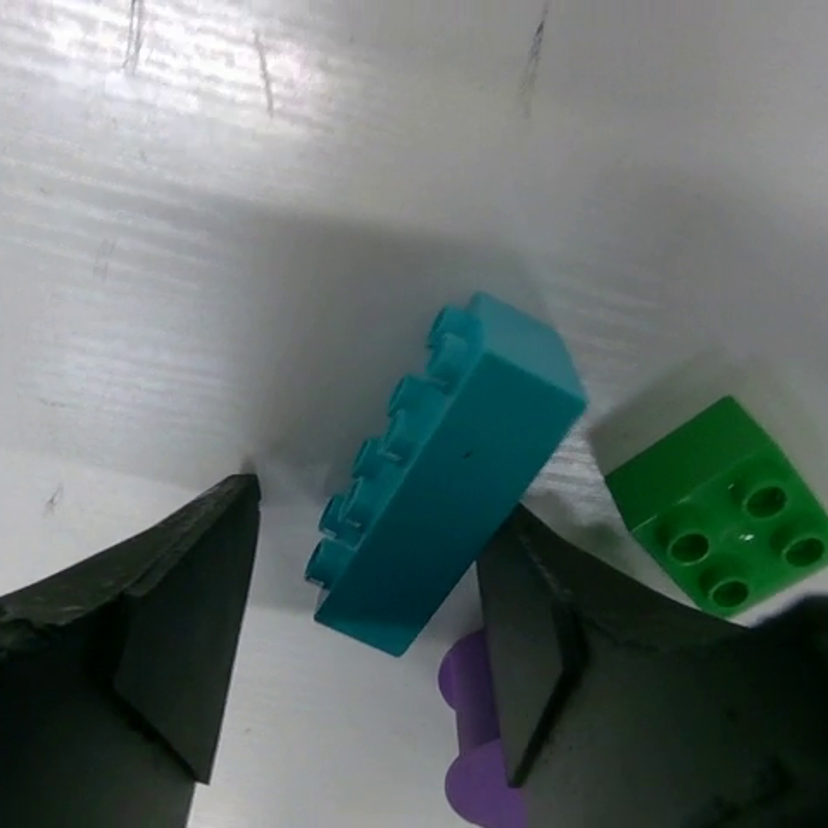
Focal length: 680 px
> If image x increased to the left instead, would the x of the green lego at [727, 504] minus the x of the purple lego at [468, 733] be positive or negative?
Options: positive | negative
negative
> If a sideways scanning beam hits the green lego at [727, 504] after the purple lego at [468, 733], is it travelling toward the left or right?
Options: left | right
right
